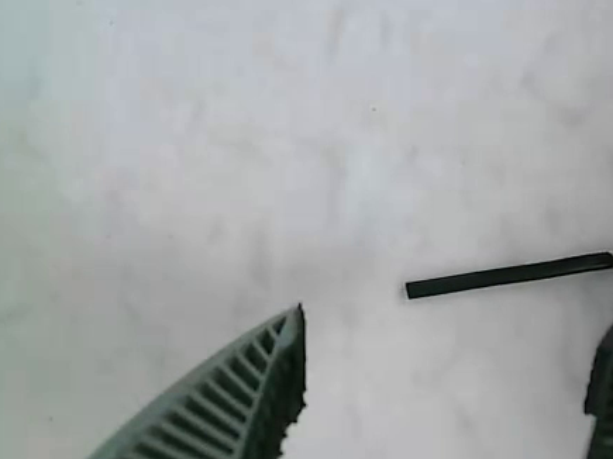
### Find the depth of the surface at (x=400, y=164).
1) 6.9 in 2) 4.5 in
1

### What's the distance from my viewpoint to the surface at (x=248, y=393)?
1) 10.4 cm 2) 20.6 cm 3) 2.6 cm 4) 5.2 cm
1

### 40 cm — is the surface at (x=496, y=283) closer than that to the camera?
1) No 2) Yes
2

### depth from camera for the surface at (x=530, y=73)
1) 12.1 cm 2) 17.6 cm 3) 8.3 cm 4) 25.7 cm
2

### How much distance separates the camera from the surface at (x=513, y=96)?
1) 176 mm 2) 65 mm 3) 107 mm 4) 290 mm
1

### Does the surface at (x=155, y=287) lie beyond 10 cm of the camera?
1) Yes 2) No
1

